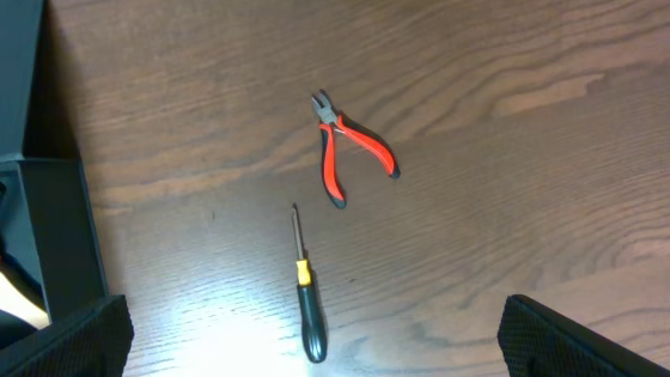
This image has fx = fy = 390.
- How far off is the point at (376, 31) from whoever took this picture in centimeters?
= 37.5
- Are the camera and the point at (473, 13) separated by more than 30 cm? (Y/N)
= Y
- Find out if the point at (187, 281) is farther than 20 cm from the camera
(Y/N)
= Y
- If you stretched a string from the point at (473, 13) straight to the point at (209, 216), how long would it be in centimeters?
= 32.3
- What is the Euclidean distance between the point at (187, 281) and the point at (260, 304) in centimeters?
= 7.4
- Work out how far the point at (260, 304) is from the camera's viewpoint. Use centimeters.
= 37.7
- how far away is the point at (342, 1) from the camera in this shot
Use centimeters.
= 37.1
- How long would a straight line from the point at (342, 1) to the point at (376, 31) be in centimeters?
= 4.3
